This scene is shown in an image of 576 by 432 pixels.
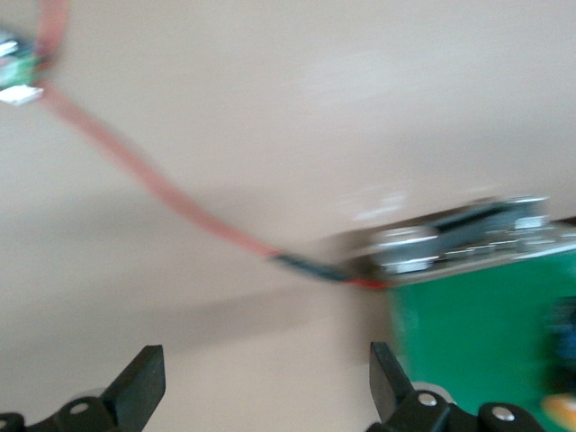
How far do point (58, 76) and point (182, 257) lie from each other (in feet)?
0.47

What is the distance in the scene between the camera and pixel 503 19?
248 millimetres

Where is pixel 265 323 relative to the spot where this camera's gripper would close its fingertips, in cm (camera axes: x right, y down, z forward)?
(-1.0, 2.0, 11.2)

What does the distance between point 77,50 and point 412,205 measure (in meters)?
0.26

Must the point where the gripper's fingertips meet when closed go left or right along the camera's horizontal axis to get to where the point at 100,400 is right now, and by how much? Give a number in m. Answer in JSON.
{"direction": "left", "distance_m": 0.050}

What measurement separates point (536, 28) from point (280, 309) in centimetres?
28.2

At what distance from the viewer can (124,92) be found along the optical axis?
230mm

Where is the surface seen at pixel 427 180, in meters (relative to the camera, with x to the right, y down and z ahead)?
(0.104, -0.030, 0.266)

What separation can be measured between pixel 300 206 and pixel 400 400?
0.17 meters

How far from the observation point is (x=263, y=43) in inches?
9.19

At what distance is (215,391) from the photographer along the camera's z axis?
284 millimetres

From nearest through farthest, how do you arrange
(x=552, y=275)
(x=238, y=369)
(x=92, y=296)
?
1. (x=552, y=275)
2. (x=92, y=296)
3. (x=238, y=369)

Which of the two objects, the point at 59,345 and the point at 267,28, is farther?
the point at 59,345

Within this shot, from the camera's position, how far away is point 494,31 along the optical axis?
0.25m

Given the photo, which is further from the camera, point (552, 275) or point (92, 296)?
point (92, 296)

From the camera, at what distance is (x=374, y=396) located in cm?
14.2

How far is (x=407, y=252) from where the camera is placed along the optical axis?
0.680 ft

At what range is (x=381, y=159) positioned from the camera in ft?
0.85

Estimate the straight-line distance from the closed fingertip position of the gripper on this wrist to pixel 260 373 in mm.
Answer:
138

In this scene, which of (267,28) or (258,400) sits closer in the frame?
(267,28)

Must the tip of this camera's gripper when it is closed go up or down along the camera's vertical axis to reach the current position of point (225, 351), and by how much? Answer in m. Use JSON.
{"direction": "down", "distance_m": 0.043}

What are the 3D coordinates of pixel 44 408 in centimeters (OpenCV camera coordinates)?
(-19.3, 14.7, 27.1)

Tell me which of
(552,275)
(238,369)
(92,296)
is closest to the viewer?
(552,275)

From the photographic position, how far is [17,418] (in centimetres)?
9.8

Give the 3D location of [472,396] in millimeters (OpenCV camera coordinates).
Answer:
(121, 118, 230)

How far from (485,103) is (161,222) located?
255mm

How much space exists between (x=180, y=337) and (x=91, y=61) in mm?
204
